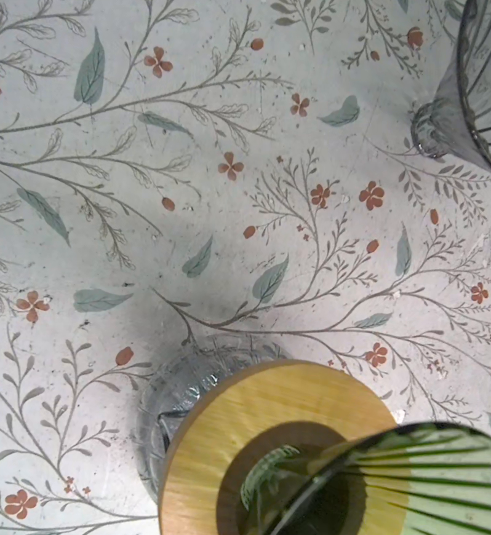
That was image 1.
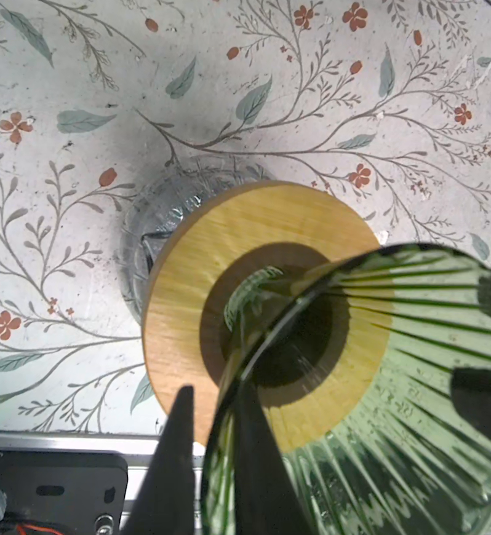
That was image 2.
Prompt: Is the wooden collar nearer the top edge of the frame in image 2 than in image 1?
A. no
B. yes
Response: B

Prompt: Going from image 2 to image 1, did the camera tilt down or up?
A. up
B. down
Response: A

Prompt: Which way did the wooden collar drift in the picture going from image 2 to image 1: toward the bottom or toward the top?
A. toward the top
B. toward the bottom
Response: B

